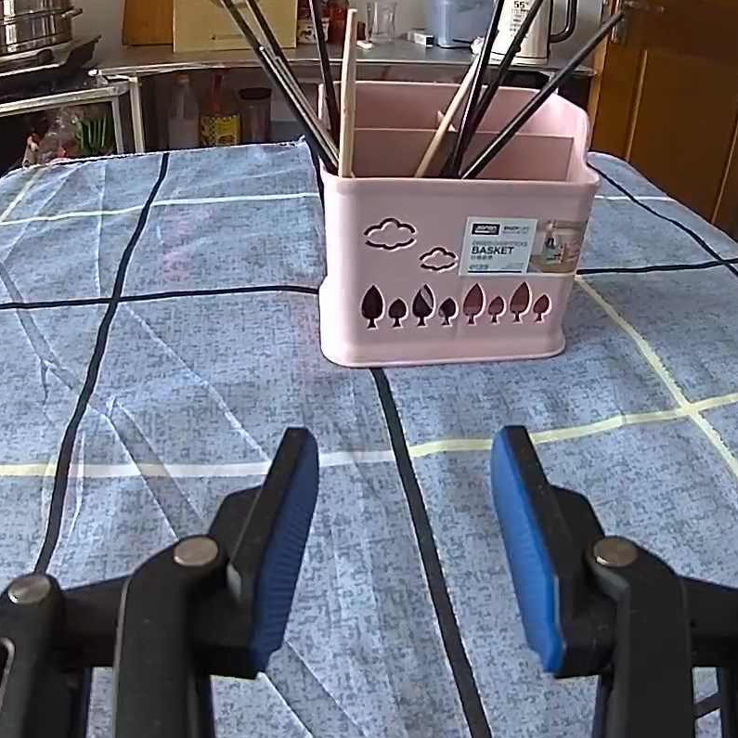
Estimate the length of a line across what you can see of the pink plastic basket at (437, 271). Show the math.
Physical size ~ 13.6 cm
Edges: (326, 223), (584, 229)
Size in pixels = sqrt((584 - 326)**2 + (229 - 223)**2) = 258 px
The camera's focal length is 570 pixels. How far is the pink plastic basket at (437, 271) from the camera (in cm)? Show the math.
Depth = focal length * physical size / size in pixels = 570 * 13.6 / 258 = 30.0 cm
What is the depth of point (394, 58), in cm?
123.2
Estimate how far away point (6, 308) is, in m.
0.329
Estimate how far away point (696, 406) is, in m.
0.296
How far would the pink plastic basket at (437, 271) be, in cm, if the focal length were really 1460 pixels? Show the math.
Depth = focal length * physical size / size in pixels = 1460 * 13.6 / 258 = 77.0 cm
